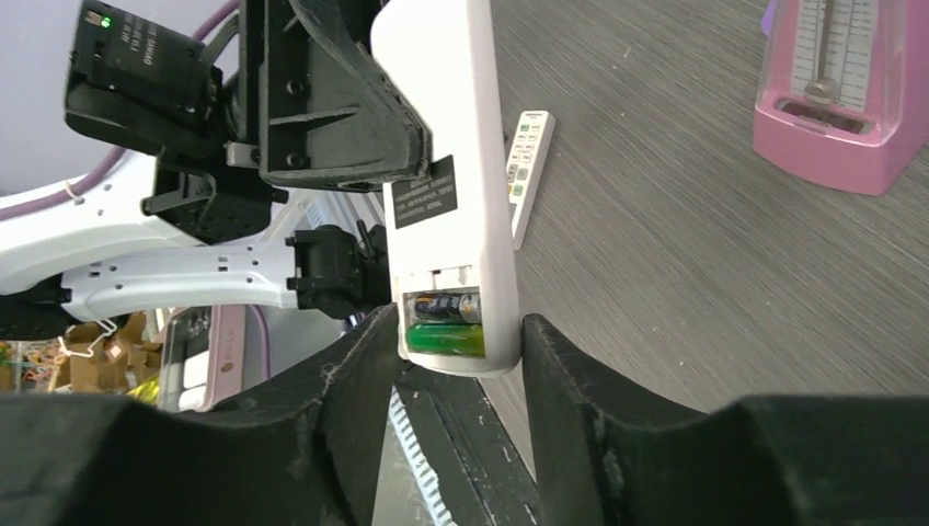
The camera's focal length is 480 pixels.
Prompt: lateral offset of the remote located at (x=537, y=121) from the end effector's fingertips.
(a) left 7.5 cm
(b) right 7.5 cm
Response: (b)

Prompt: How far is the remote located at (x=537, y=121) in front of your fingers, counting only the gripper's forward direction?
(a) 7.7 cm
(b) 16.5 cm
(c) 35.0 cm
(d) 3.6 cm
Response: (c)

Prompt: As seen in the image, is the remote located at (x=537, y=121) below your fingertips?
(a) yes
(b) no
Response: (b)

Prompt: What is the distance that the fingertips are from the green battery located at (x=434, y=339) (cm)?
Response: 1.3 cm

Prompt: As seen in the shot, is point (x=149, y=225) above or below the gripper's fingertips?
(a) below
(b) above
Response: (b)

